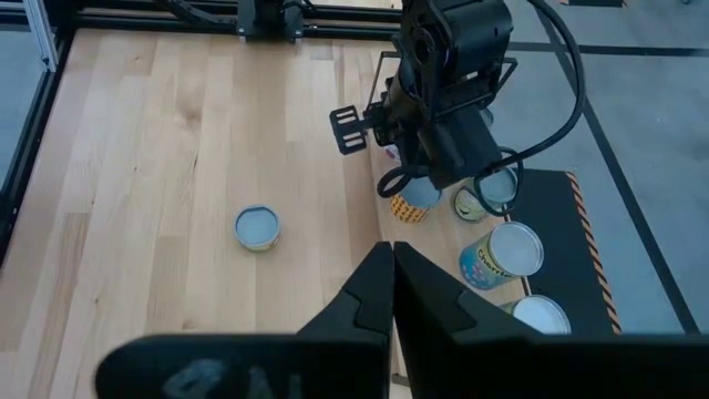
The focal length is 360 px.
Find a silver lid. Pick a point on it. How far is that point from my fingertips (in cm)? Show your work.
Where the fingertips would meet: at (388, 258), depth ≈ 10.9 cm
Silver lid: at (515, 244), depth ≈ 43.6 cm
Ahead = object depth - fingertip depth = 43.6 - 10.9 = 32.7 cm
Right of the fingertips ≈ 18.7 cm
Down from the fingertips ≈ 3.9 cm
Distance = √(ahead² + right² + down²) = √(32.7² + 18.7² + 3.9²) = 37.9 cm
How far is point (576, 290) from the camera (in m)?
1.474
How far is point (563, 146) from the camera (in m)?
1.827
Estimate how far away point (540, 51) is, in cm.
211.9
